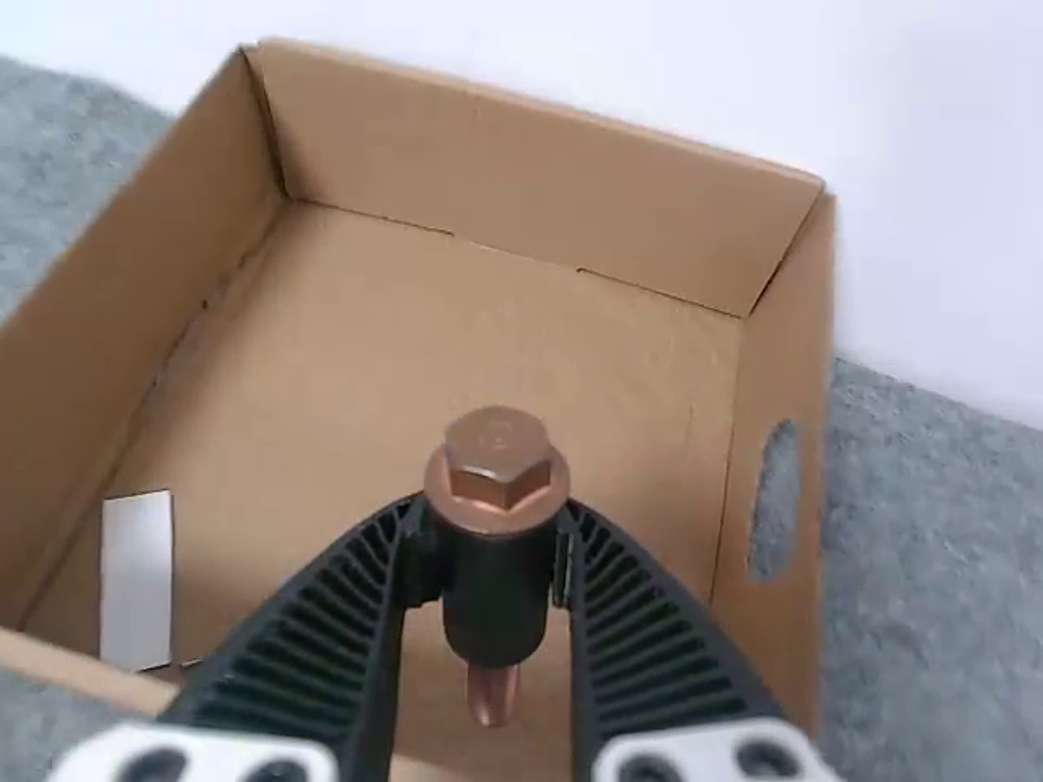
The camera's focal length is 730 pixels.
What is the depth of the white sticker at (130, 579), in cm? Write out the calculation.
Real size ≈ 1.9 cm
Edge pixels: (101, 579), (171, 580)
Size in the image = √((171 - 101)² + (580 - 579)²) = 70 px
Depth = focal length · real size / size in the image = 730 · 1.9 / 70 = 19.8 cm
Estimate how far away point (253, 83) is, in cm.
25.4
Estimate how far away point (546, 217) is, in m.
0.274
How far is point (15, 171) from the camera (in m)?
0.286
